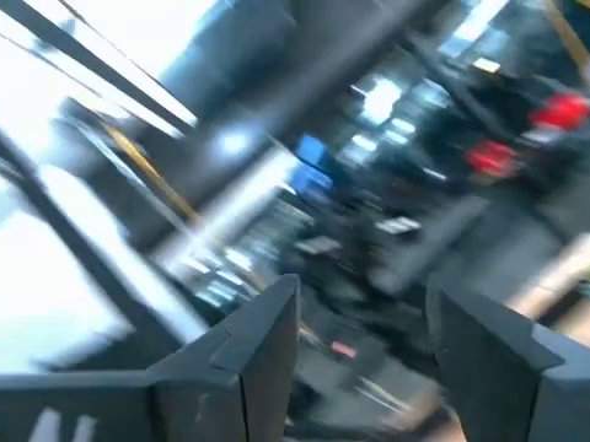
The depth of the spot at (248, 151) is 300.0 centimeters.
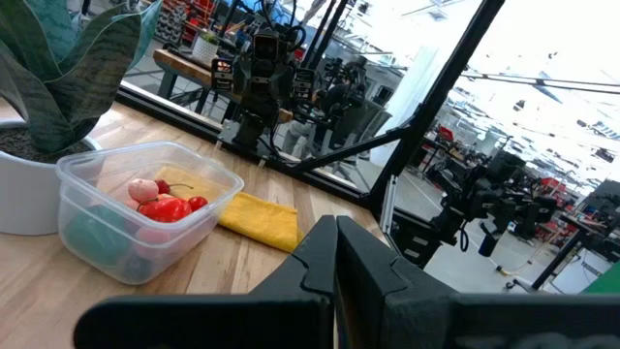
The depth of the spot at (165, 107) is 74.2 centimeters.
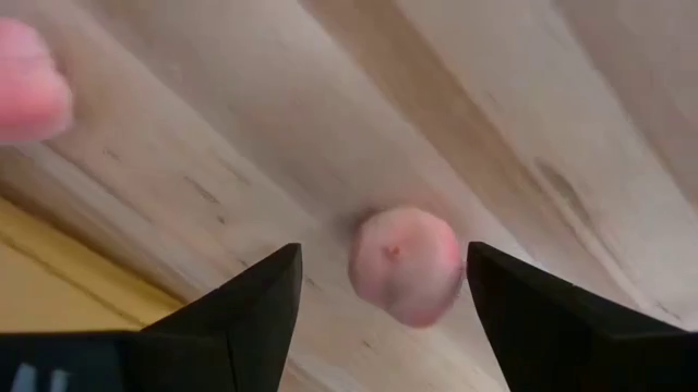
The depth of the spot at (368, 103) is 10.0 centimeters.
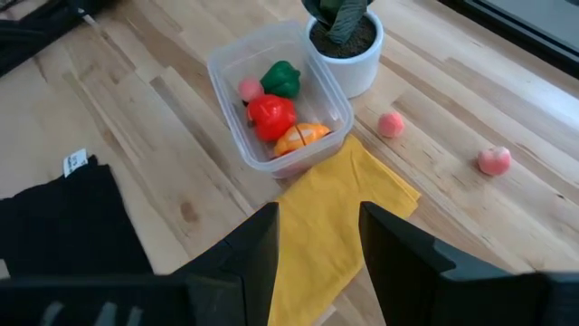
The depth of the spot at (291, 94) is 39.1 centimeters.
